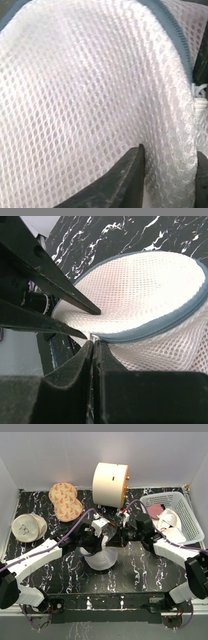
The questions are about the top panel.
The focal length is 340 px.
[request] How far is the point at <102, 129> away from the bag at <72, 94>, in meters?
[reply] 0.024 m.
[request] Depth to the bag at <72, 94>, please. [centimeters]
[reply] 16.6 cm.
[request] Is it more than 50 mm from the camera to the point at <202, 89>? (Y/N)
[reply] Y.
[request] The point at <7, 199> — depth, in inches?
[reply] 7.3 in.
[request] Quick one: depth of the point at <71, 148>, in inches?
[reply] 6.5 in.
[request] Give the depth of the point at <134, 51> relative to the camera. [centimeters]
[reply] 13.3 cm.
